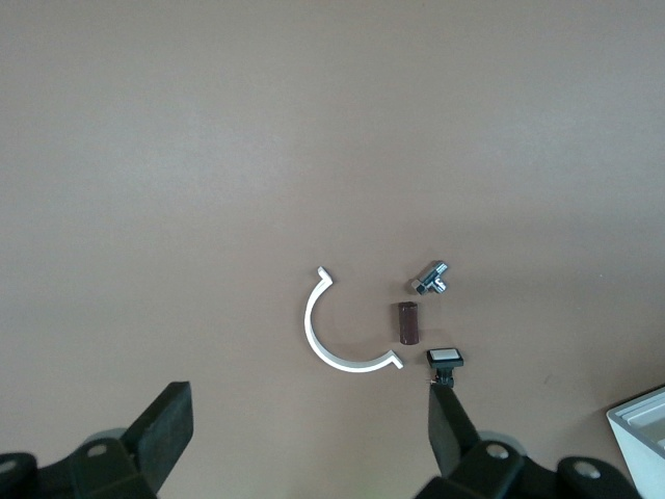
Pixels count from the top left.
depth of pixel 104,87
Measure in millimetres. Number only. 577
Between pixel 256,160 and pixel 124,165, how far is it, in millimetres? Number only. 198
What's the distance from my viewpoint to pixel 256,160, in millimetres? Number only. 594
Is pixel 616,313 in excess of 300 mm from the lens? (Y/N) Y
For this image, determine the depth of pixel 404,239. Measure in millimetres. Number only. 613
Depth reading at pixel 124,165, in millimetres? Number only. 595
